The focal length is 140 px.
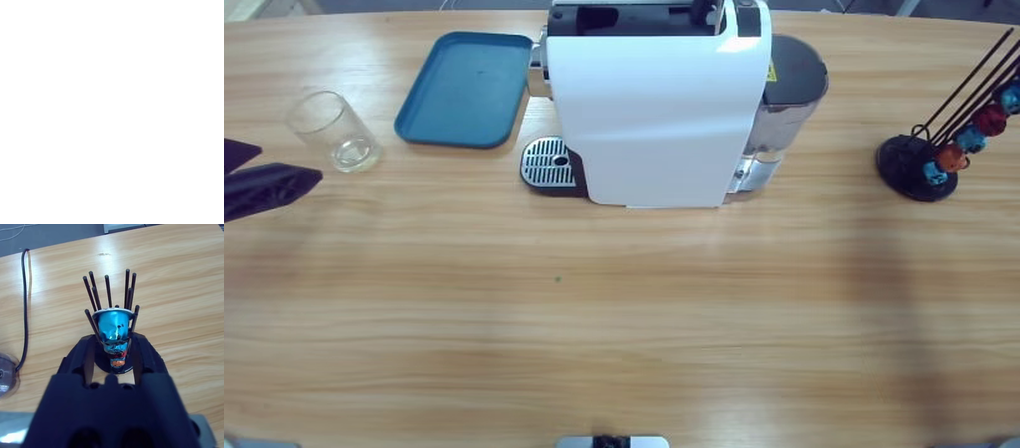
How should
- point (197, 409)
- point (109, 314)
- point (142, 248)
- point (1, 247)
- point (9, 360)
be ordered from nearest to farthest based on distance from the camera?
point (109, 314) → point (197, 409) → point (9, 360) → point (142, 248) → point (1, 247)

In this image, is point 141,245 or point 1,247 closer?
point 141,245

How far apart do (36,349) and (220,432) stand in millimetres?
410

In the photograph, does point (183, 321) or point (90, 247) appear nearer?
point (183, 321)

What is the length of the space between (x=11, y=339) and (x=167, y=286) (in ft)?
1.318

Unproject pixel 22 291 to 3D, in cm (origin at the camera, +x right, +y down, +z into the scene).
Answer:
(-23.6, -11.8, 37.2)

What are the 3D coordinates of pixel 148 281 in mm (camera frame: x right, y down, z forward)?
(95, -141, 366)

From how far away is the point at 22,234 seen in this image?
1557mm

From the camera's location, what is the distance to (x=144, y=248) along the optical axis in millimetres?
406

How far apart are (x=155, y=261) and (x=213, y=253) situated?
167 millimetres

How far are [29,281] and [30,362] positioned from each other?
224 millimetres

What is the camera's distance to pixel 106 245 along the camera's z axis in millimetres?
415

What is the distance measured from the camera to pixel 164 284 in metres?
0.361

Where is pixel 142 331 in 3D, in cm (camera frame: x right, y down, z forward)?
(7.0, -1.1, 31.9)

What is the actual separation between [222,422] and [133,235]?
0.516 metres

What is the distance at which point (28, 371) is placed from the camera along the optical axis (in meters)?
0.299

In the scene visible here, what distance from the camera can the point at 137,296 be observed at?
352 mm

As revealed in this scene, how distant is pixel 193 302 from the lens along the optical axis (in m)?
0.339

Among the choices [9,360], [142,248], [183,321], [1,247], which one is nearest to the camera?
[9,360]

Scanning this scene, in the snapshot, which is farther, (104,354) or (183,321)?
(183,321)

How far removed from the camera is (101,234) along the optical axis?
1.499m

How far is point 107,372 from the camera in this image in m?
0.291

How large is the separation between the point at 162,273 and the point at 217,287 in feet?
0.464
